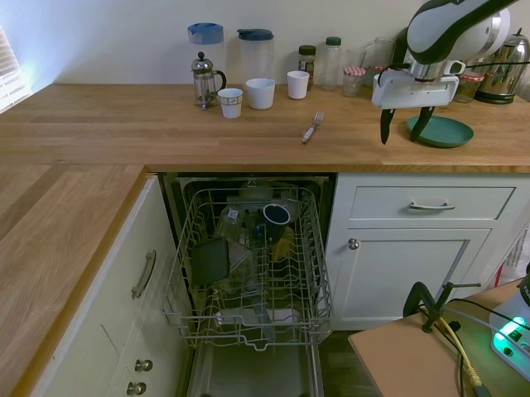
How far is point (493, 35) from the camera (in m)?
0.561
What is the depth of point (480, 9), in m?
0.477
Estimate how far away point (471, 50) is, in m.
0.571
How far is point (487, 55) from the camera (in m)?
0.602
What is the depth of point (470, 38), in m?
0.549
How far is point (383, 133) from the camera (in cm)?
80.6
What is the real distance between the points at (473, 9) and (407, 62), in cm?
21.5
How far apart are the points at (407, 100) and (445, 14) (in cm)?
23.6
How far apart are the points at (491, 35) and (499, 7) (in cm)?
11.3
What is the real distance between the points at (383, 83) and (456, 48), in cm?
16.8
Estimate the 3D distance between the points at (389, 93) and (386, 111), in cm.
5.1
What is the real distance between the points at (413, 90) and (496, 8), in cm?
26.5
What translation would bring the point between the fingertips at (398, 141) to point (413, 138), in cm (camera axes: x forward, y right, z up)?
0.4, 4.0, 0.7
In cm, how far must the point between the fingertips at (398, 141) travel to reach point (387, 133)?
5.8
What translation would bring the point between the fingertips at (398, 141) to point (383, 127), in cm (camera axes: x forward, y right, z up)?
-3.2, -5.2, 2.7
